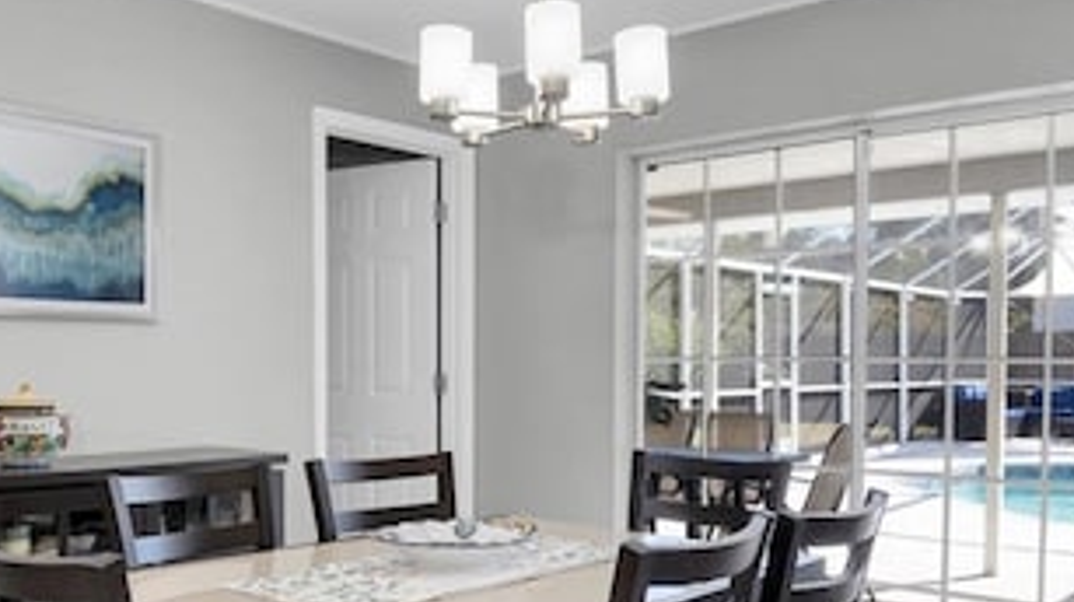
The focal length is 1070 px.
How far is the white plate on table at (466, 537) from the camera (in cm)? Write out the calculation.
Opposite edges: (379, 533), (534, 533)
Actual size ≈ 34.8 cm
Size in pixels = 534 - 379 = 155 px
Distance = focal length × actual size / size in pixels = 1070 × 34.8 / 155 = 240.2 cm
